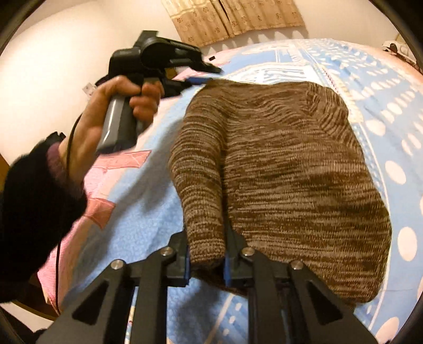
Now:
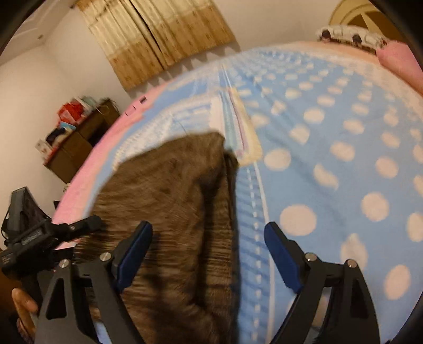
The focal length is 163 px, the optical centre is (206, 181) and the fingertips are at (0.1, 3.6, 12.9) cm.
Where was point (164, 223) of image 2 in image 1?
[322, 134]
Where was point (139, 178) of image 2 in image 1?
[264, 101]
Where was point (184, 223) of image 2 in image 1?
[343, 137]
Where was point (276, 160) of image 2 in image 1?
[375, 127]
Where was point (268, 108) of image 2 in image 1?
[358, 89]
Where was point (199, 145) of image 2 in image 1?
[324, 92]
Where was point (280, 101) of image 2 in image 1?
[368, 87]
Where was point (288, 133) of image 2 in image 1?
[380, 112]
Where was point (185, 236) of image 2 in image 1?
[349, 145]
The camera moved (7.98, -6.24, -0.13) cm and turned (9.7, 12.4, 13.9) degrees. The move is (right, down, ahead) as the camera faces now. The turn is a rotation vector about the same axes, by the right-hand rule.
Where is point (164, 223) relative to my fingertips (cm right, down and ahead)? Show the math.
Match in image 1: (322, 134)
Lens distortion: too large to triangulate
Depth ~ 12.5 cm
Right of the camera ~ -3.4 cm
Down from the camera ~ 3.5 cm
From the fingertips = (right, down, depth) - fingertips = (-3.4, 3.5, 12.5) - (0.1, 3.6, 12.9) = (-3.5, -0.1, -0.4) cm
Is that point where the fingertips would close? maybe
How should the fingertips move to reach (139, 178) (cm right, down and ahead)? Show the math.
Match in image 1: (264, 101)
Lens distortion: too large to triangulate
Depth ~ 18.0 cm
Right of the camera ~ -7.8 cm
Down from the camera ~ -0.3 cm
From the fingertips = (right, down, depth) - fingertips = (-7.8, -0.3, 18.0) - (0.1, 3.6, 12.9) = (-7.9, -3.9, 5.1) cm
Is that point where the fingertips would close? no
